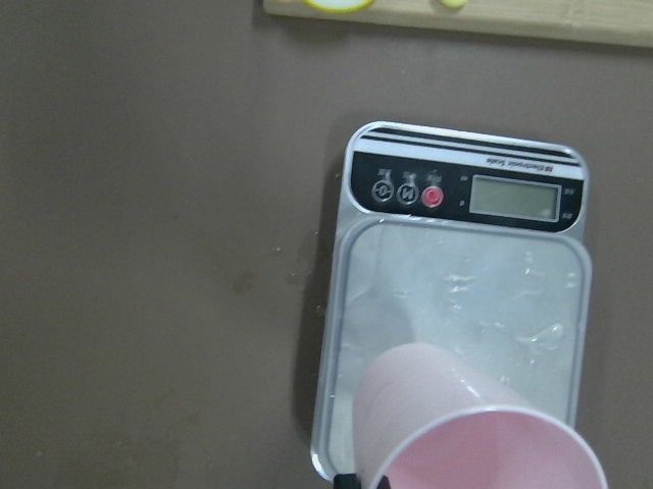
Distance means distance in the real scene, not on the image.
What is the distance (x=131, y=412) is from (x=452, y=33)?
0.299m

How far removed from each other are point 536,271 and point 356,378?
11.5 cm

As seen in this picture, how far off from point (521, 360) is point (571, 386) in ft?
0.115

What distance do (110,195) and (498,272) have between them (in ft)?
0.729

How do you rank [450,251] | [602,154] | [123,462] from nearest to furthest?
[450,251] < [123,462] < [602,154]

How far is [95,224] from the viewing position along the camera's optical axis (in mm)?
272

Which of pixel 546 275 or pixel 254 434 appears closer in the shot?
pixel 546 275

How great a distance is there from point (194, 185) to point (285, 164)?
0.179ft

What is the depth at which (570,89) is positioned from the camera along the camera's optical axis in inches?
11.92

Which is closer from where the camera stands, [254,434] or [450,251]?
[450,251]

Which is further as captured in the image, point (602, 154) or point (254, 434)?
point (602, 154)

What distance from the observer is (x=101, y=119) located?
27.2 centimetres

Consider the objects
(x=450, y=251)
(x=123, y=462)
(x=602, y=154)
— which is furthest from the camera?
(x=602, y=154)

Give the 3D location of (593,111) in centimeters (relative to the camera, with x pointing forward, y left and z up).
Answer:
(30.5, -17.1, 8.8)

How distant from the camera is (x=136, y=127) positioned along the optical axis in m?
0.275

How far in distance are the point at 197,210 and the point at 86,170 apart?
6.6cm

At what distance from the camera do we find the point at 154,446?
0.913 feet

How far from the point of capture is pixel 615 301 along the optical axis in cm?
30.9

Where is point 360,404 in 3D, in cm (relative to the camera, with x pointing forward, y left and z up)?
(21.7, -1.5, -7.2)

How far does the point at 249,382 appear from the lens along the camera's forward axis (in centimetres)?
28.3

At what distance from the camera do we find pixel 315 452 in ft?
0.840

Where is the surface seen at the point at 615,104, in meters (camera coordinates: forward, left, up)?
(0.306, -0.187, 0.093)

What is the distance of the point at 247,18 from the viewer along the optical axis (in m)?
0.280
